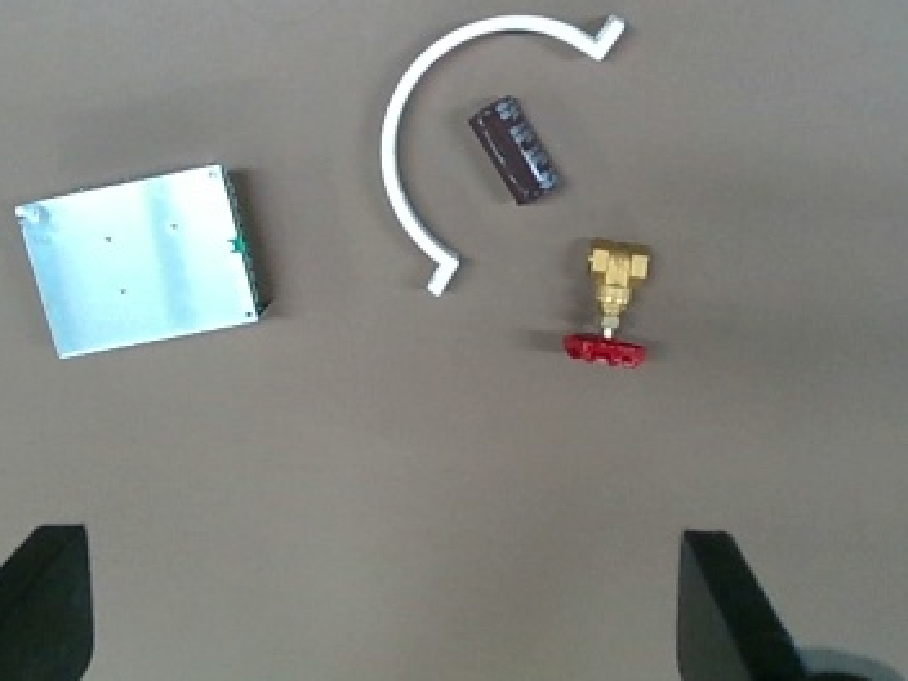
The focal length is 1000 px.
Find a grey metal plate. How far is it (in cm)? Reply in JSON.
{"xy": [138, 261], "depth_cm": 60.5}
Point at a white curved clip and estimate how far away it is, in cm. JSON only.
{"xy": [597, 47], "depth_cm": 58.8}
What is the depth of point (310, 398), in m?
0.656
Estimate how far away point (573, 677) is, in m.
0.686
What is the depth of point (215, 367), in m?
0.655
